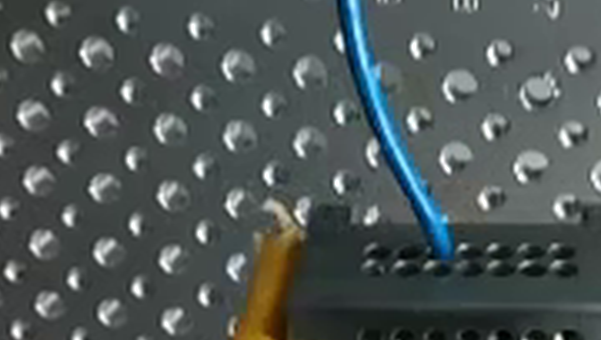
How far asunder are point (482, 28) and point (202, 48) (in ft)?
0.247

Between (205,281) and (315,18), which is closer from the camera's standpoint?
(315,18)

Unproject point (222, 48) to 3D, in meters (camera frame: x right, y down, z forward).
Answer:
(-0.020, -0.032, 0.270)

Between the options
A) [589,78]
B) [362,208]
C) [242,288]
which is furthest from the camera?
[242,288]

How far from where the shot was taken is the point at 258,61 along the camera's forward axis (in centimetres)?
26.8

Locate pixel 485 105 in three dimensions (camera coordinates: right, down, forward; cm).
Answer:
(4.7, -1.7, 25.3)

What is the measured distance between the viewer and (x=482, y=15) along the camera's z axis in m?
0.246

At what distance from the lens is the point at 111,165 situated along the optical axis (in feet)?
0.962

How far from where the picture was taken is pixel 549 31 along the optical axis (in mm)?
242

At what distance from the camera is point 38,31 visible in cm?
28.5

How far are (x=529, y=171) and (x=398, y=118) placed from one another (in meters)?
0.037

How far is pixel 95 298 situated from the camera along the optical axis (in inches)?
12.25

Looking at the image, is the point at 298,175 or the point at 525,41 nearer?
the point at 525,41

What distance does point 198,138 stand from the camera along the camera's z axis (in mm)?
282

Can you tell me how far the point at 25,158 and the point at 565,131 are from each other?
0.153 meters

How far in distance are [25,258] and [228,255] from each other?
0.063 meters

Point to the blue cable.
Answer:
(345,1)

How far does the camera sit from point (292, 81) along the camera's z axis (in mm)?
268
